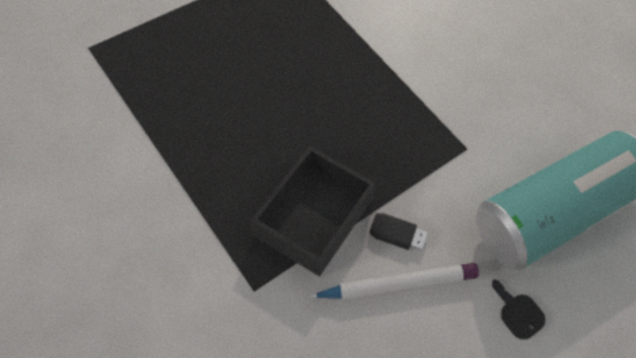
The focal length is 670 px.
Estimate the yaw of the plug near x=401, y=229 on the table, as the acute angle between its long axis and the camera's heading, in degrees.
~70 deg

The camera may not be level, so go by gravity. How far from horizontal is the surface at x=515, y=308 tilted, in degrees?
~0 deg

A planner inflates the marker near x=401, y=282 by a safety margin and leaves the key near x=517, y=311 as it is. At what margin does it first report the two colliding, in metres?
~0.011 m

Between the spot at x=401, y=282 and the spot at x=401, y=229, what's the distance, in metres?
~0.041 m

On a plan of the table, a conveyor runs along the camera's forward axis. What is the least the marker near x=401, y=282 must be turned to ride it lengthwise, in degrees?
~80 deg

